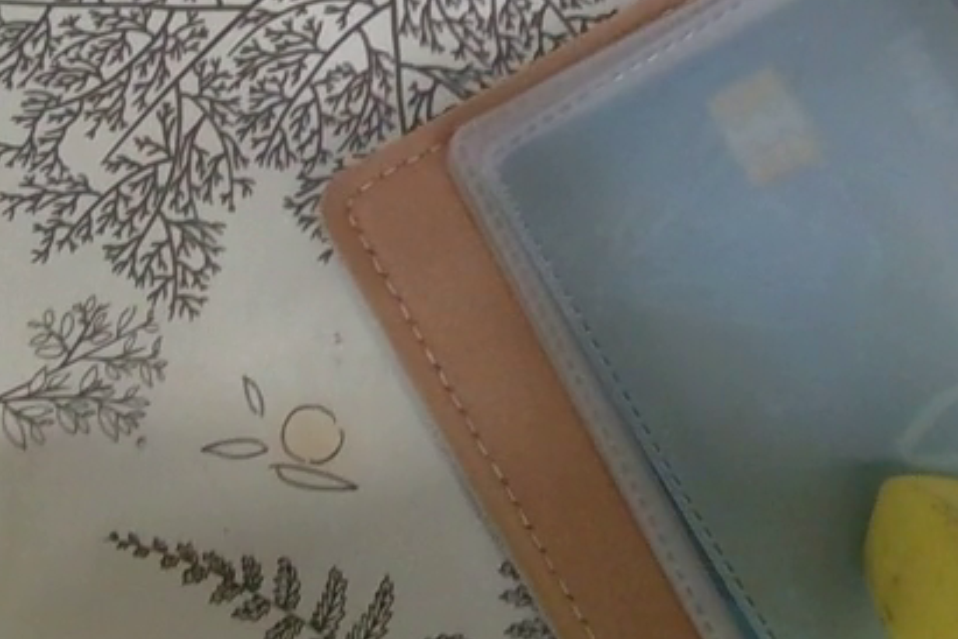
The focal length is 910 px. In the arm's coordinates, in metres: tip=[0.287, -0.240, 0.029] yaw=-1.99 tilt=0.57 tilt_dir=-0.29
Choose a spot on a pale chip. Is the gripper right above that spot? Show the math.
Pale chip: pixel (763, 120)
Going straight down, the gripper lands at: (423, 505)
Gap right in the picture ≈ 0.040 m
Gap up in the picture ≈ 0.044 m
Picture right, in the arm's axes = (cos(yaw), sin(yaw)) = (cos(-1.99), sin(-1.99)) = (-0.407, -0.913)
Picture up, in the arm's axes = (-sin(yaw), cos(yaw)) = (0.913, -0.407)
Move = gap right × picture right + gap up × picture up = 0.040 × (-0.407, -0.913) + 0.044 × (0.913, -0.407) = (0.024, -0.054) m
New position = tip + move = (0.287, -0.240) + (0.024, -0.054) = (0.311, -0.294) m
Length of the move = √(0.024² + (-0.054)²) = 0.059 m
Lined up (within 0.02 m)? 0.059 ≥ 0.02, so no
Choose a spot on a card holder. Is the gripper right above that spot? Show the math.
Card holder: pixel (481, 390)
Going straight down, the gripper lands at: (423, 505)
Gap right in the picture ≈ 0.007 m
Gap up in the picture ≈ 0.014 m
Picture right, in the arm's axes = (cos(yaw), sin(yaw)) = (cos(-1.99), sin(-1.99)) = (-0.407, -0.913)
Picture up, in the arm's axes = (-sin(yaw), cos(yaw)) = (0.913, -0.407)
Move = gap right × picture right + gap up × picture up = 0.007 × (-0.407, -0.913) + 0.014 × (0.913, -0.407) = (0.010, -0.012) m
New position = tip + move = (0.287, -0.240) + (0.010, -0.012) = (0.297, -0.252) m
Length of the move = √(0.010² + (-0.012)²) = 0.016 m
Lined up (within 0.02 m)? 0.016 < 0.02, so yes
